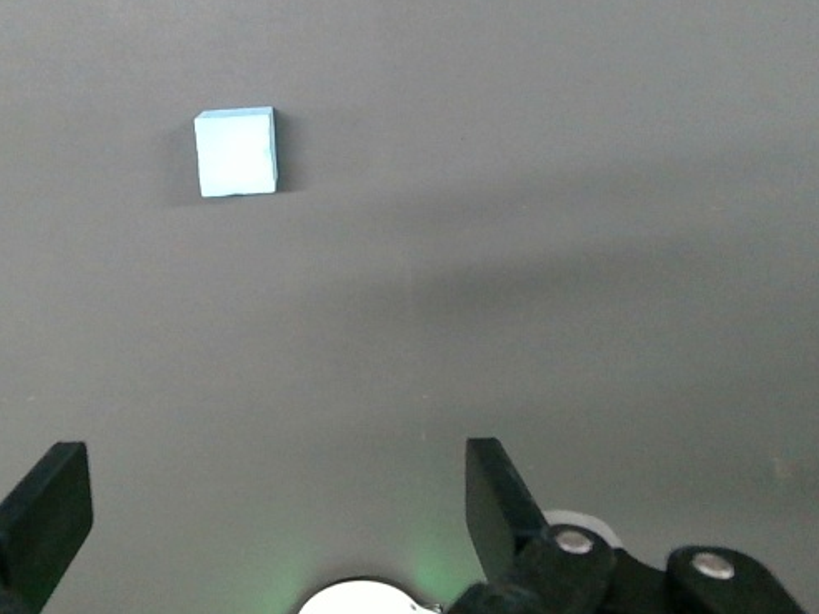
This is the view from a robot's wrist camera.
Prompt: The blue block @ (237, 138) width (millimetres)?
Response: 59mm.

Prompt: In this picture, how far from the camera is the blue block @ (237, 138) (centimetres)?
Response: 50.3cm.

